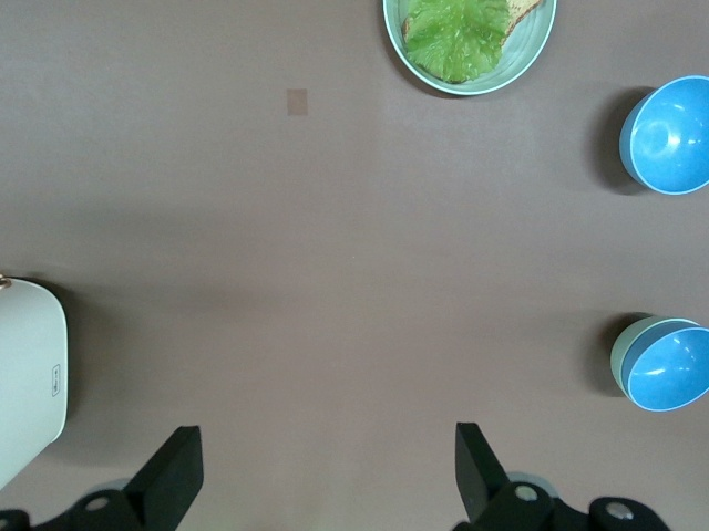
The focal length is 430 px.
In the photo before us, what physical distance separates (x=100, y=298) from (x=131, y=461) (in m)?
0.25

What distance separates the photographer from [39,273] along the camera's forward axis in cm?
53.7

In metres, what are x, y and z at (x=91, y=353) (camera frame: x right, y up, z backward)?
(-0.355, -0.111, -0.567)

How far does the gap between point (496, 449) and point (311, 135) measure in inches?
20.77

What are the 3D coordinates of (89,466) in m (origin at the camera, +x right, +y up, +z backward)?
(-0.383, -0.280, -0.607)

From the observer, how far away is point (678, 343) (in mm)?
583

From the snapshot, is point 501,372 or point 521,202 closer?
point 521,202

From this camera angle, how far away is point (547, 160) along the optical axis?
549 millimetres

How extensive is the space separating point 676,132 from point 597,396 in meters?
0.38

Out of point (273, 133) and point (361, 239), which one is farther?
point (361, 239)

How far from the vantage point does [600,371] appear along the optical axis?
628 millimetres

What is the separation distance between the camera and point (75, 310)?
552 mm

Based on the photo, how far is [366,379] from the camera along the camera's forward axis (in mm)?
605

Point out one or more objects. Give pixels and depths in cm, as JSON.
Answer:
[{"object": "table", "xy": [327, 470], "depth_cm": 63.6}, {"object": "blue bowl", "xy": [667, 366], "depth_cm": 59.1}]

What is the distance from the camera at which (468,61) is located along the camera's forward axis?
1.570 feet

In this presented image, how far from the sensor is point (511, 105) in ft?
1.74

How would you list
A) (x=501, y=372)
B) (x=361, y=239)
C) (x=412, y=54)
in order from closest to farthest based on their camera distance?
(x=412, y=54) → (x=361, y=239) → (x=501, y=372)

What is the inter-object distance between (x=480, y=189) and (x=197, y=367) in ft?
1.46
